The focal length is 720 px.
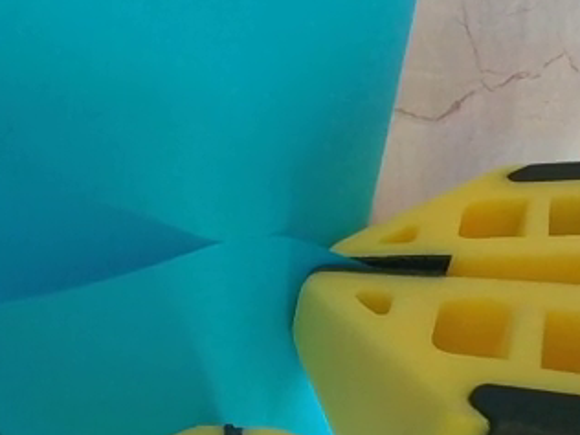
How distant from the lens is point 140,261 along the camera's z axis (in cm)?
9.3

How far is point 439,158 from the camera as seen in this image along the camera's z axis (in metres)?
0.142

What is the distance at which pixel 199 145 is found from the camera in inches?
3.77

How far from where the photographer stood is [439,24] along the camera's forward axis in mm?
131

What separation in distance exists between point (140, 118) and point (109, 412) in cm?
3.9

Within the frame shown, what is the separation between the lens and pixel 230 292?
0.350 ft

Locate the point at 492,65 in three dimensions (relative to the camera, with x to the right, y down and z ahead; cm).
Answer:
(4.1, -3.1, 14.8)

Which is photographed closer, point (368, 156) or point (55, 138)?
point (55, 138)

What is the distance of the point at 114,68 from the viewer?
0.275ft

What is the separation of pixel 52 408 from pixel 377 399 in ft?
0.138

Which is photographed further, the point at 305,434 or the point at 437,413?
the point at 305,434

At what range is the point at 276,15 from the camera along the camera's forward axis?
0.100 meters

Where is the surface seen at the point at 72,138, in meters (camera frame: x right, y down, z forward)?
(-0.025, -0.009, 0.082)

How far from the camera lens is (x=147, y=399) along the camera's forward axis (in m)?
0.099

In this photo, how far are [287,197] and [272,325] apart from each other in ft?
0.068

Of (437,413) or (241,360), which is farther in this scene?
(241,360)

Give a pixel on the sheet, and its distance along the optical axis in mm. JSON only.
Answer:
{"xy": [57, 30], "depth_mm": 77}

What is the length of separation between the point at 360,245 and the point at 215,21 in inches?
1.71
